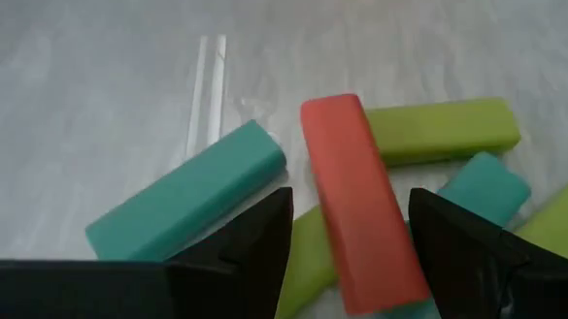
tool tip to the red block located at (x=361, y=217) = 1.3 centimetres
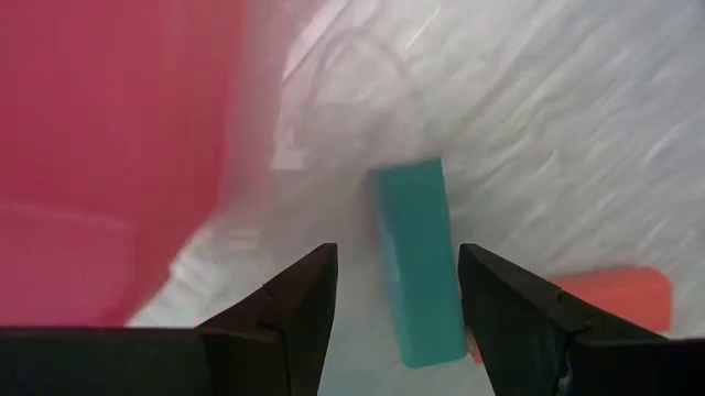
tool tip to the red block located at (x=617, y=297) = 9.2 centimetres
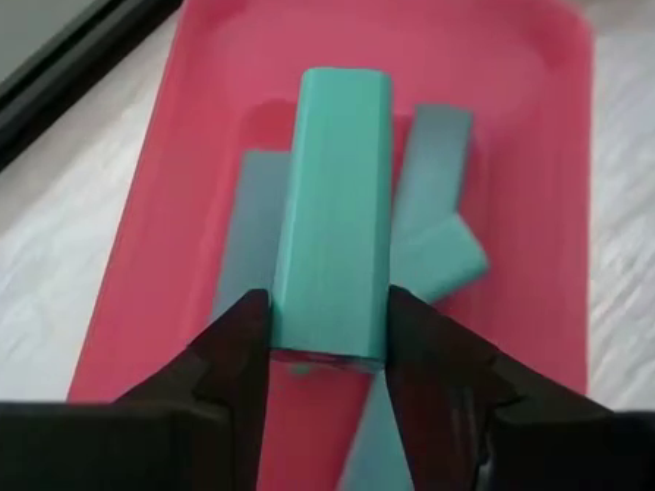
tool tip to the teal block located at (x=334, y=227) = 2.2 centimetres
